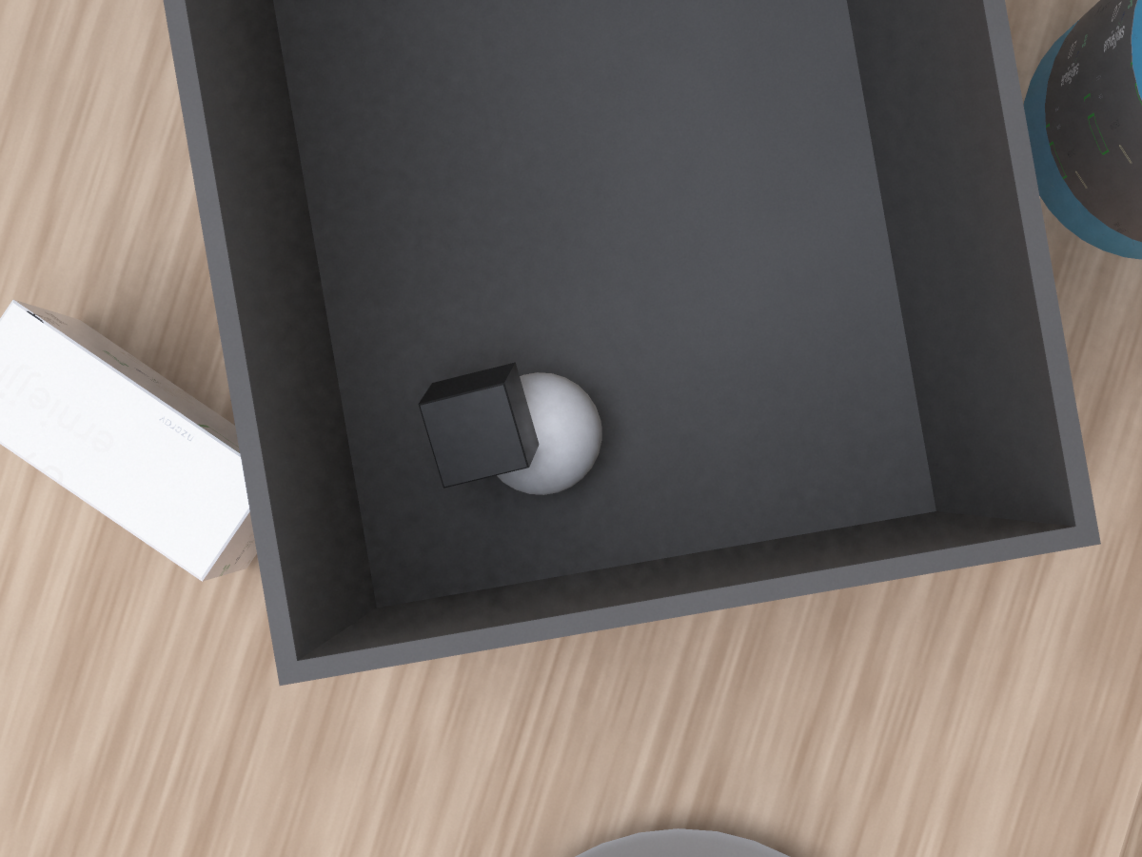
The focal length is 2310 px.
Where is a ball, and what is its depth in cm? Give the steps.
Position in the image: (558, 435)
Opposite edges: (541, 494), (567, 379)
Apparent size = sqrt((567 - 541)^2 + (494 - 379)^2) = 118 px
True size ≈ 3.8 cm
Depth = focal length * true size / apparent size = 2310 * 3.8 / 118 = 74.4 cm
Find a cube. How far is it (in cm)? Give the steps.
Position in the image: (479, 425)
Opposite edges: (464, 375), (493, 475)
Apparent size = sqrt((493 - 464)^2 + (475 - 375)^2) = 104 px
True size ≈ 3.3 cm
Depth = focal length * true size / apparent size = 2310 * 3.3 / 104 = 73.3 cm
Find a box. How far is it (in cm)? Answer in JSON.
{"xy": [124, 440], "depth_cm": 68.2}
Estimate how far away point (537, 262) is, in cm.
77.2
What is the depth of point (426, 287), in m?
0.77
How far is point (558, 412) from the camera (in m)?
0.73
